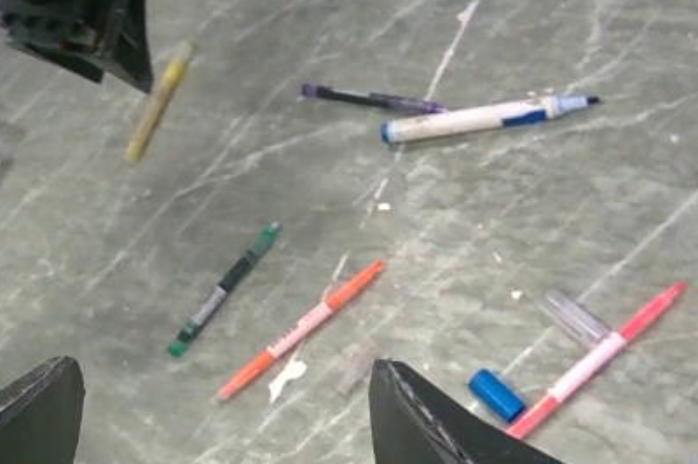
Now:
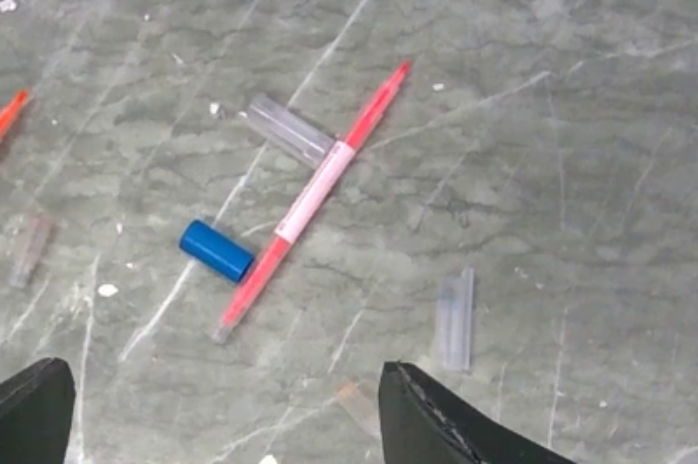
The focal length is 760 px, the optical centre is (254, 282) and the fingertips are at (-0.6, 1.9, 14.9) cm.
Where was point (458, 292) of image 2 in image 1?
out of view
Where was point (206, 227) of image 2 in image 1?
[493, 377]
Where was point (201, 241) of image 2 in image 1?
[485, 386]
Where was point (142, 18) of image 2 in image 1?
[476, 226]
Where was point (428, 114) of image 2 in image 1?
[696, 325]
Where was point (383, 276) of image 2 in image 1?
[635, 446]
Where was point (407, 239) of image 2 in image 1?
[662, 421]
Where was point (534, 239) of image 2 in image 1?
out of view
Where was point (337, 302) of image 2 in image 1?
[590, 459]
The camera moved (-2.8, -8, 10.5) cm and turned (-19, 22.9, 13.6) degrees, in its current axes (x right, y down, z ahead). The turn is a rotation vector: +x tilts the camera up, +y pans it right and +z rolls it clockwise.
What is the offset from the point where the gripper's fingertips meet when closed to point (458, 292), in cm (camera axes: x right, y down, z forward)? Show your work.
Match in image 1: out of view, so can't triangulate
Estimated depth ≈ 32.1 cm
Right of the camera = (x - centre x) × depth / focal length = (458 - 254) × 32.1 / 760 = 8.6 cm
Down from the camera = (y - centre y) × depth / focal length = (292 - 282) × 32.1 / 760 = 0.4 cm
From the fingertips = (right, down, depth) - fingertips = (8.6, 0.4, 32.1) - (-0.6, 1.9, 14.9) = (9.2, -1.5, 17.2) cm
Is that point where the fingertips would close? no
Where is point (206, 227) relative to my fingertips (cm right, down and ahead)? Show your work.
Match in image 1: (493, 377)
Lens distortion: small
With the camera's turn undone = (493, 377) rotated by (19, -22.9, -13.6) degrees = (168, 100)
Shift in y = 100 - 227 = -127 px
Pixels from centre = 100 - 282 = -182 px
Depth = (focal length × move down - pixels from centre × move ahead) / shift = (760 × (-8) - (-182) × 10.5) / (-127) = (-6080 - (-1911)) / (-127) = -4169 / (-127) = 32.8 cm
Right of the camera = (x - centre x) × depth / focal length = (206 - 254) × 32.8 / 760 = -2.1 cm
Down from the camera = (y - centre y) × depth / focal length = (227 - 282) × 32.8 / 760 = -2.4 cm
From the fingertips = (right, down, depth) - fingertips = (-2.1, -2.4, 32.8) - (-0.6, 1.9, 14.9) = (-1.5, -4.3, 17.9) cm
Is that point where the fingertips would close? no
